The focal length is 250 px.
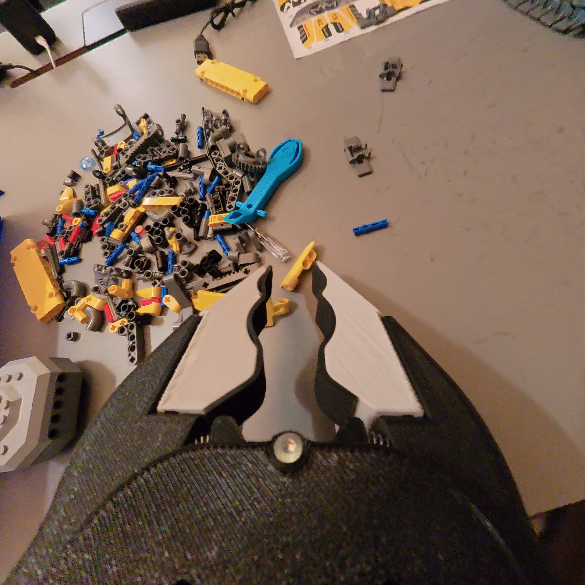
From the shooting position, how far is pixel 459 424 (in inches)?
2.38

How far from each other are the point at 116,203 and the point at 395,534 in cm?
27.9

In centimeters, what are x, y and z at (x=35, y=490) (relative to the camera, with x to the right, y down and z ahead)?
(-17.1, 13.1, 16.3)

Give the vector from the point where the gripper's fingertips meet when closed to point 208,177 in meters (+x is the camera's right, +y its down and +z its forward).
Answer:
(-0.072, -0.083, 0.056)

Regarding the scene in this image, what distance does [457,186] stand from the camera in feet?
0.572

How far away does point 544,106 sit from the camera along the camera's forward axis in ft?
0.591

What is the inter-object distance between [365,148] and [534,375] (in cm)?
18.5

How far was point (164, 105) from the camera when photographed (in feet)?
0.867

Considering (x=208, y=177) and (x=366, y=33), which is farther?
(x=366, y=33)

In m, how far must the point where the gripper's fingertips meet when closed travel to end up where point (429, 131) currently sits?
0.160

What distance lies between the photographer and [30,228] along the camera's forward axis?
24.4 centimetres

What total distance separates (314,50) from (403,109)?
122 millimetres

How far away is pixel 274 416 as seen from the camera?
0.151 meters

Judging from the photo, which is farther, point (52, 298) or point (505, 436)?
point (52, 298)

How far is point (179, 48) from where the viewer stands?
0.959 ft

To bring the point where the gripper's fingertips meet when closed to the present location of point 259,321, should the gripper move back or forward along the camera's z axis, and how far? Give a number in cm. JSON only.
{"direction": "back", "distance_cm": 4.9}

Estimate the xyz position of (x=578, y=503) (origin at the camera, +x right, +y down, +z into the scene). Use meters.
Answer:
(0.152, 0.112, 0.130)

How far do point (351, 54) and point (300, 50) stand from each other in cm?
5.5

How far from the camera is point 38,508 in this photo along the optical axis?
6.27 inches

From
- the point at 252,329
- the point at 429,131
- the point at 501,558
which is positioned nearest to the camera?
the point at 501,558

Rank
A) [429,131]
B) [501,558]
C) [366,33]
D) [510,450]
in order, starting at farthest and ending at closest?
[366,33], [429,131], [510,450], [501,558]

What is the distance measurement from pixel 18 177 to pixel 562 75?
0.518m

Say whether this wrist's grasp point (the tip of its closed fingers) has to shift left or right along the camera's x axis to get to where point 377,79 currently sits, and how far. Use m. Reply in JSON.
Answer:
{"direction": "right", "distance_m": 0.076}

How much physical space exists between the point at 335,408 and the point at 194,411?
3.9 centimetres

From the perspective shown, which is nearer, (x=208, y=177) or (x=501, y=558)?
(x=501, y=558)

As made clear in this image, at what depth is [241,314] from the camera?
9.5 cm

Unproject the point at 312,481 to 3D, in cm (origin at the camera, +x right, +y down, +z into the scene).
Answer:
(0.4, 3.6, 4.7)
